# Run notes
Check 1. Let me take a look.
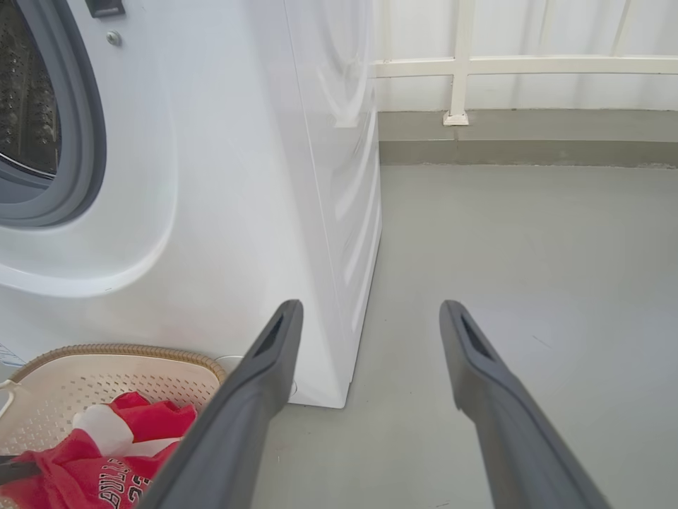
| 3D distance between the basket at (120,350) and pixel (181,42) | 36 centimetres |
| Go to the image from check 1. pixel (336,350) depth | 36 centimetres |
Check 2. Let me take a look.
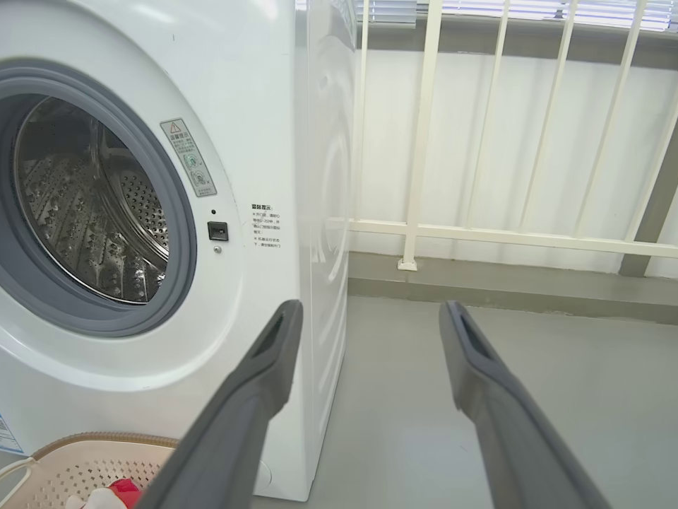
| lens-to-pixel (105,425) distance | 52 centimetres |
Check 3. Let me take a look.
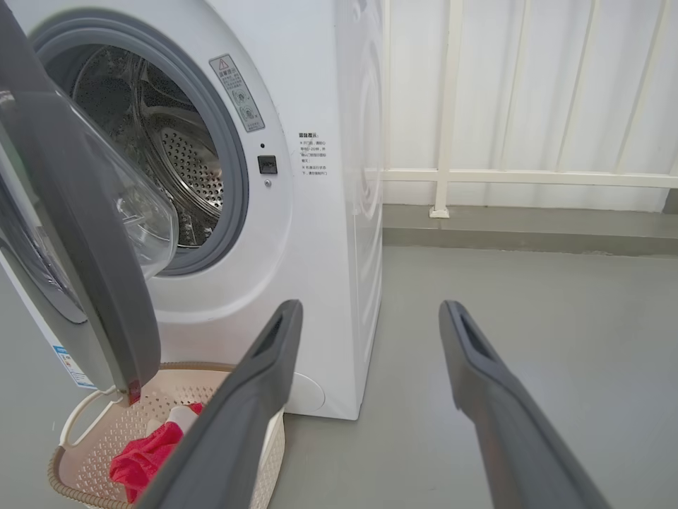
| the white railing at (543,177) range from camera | 108 centimetres |
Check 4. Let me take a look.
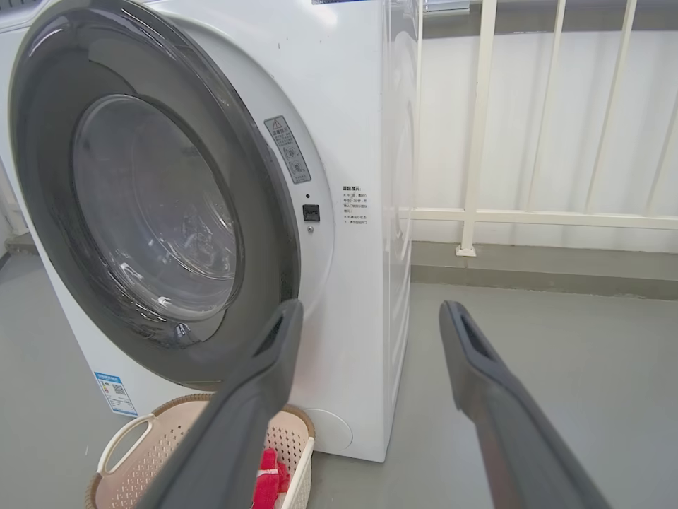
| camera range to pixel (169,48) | 35 centimetres |
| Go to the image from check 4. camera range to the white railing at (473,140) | 105 centimetres |
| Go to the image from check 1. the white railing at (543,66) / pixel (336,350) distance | 87 centimetres |
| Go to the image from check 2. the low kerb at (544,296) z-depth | 108 centimetres |
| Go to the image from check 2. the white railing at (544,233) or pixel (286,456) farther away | The white railing at (544,233) |
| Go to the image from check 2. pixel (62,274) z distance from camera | 53 centimetres |
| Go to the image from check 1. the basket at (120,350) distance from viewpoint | 41 centimetres |
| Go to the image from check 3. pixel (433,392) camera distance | 64 centimetres |
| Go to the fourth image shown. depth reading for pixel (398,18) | 39 centimetres |
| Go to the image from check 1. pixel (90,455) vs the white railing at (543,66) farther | The white railing at (543,66) |
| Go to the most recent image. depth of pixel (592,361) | 78 centimetres |
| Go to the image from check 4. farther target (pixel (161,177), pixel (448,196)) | Pixel (448,196) |
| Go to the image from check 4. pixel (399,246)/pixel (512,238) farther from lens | Pixel (512,238) |
